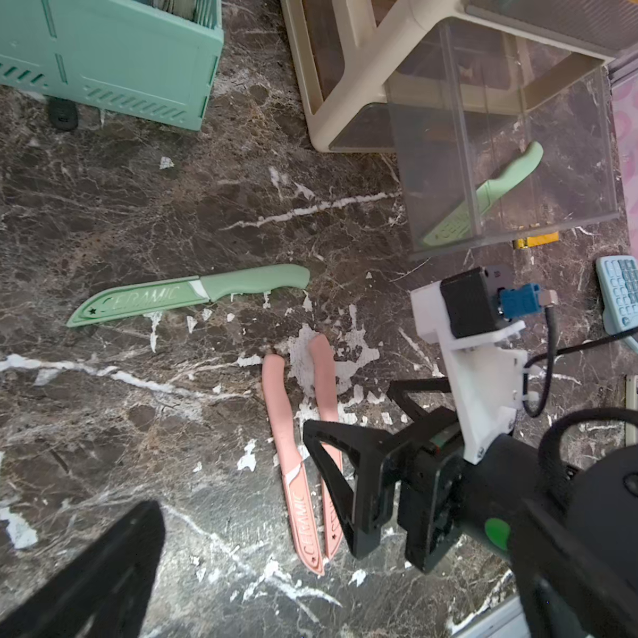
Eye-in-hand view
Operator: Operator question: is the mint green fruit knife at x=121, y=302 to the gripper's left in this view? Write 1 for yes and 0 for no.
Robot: 1
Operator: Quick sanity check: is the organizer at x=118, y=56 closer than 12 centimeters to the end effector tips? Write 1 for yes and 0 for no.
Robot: 0
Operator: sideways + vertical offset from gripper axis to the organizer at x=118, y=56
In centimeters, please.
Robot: 12.4 centimeters to the left; 12.1 centimeters up
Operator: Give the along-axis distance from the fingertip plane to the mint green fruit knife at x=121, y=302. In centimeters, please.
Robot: 15.4 centimeters
